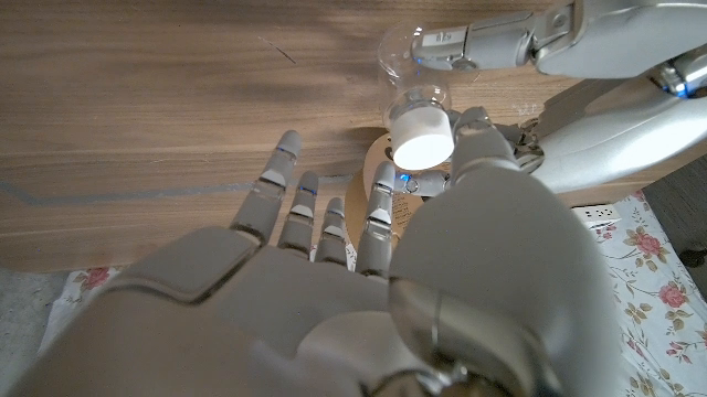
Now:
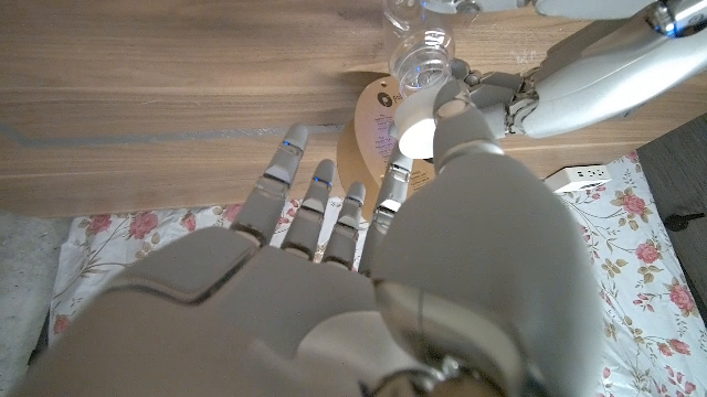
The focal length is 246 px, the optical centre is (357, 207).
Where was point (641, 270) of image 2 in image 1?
[669, 315]
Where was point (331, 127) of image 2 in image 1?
[339, 178]
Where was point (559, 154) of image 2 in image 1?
[566, 196]
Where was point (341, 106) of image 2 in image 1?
[349, 158]
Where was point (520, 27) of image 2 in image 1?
[521, 83]
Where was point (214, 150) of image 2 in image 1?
[220, 203]
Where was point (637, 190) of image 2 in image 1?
[649, 228]
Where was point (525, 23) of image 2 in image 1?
[525, 81]
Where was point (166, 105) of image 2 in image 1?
[175, 163]
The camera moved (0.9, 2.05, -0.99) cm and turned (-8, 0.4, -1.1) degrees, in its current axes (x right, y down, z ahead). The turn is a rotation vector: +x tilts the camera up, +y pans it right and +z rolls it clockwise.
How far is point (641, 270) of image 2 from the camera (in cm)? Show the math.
In image 1: (669, 315)
Lens distortion: small, but non-square pixels can throw off triangulation
Depth ≈ 68.4 cm
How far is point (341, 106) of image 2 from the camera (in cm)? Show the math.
In image 1: (349, 158)
Lens distortion: small, but non-square pixels can throw off triangulation
Depth ≈ 36.7 cm
